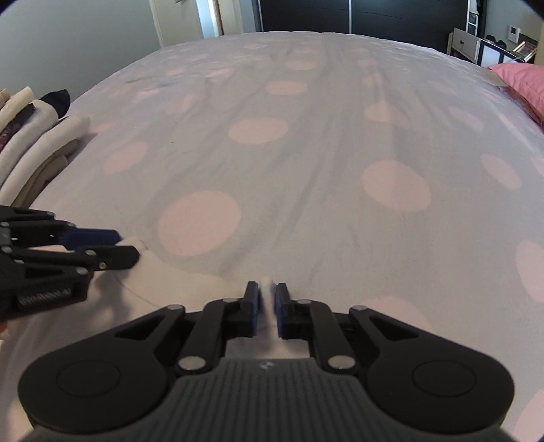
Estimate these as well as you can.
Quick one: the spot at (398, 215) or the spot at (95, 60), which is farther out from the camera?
spot at (95, 60)

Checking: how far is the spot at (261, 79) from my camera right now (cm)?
41.2

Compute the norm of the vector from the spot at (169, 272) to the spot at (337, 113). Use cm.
28.2

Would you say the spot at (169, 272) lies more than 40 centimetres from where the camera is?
nope

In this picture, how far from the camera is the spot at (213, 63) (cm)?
53.5

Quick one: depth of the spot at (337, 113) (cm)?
30.8

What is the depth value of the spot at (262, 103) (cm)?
34.1

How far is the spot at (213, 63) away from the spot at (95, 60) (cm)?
155.9

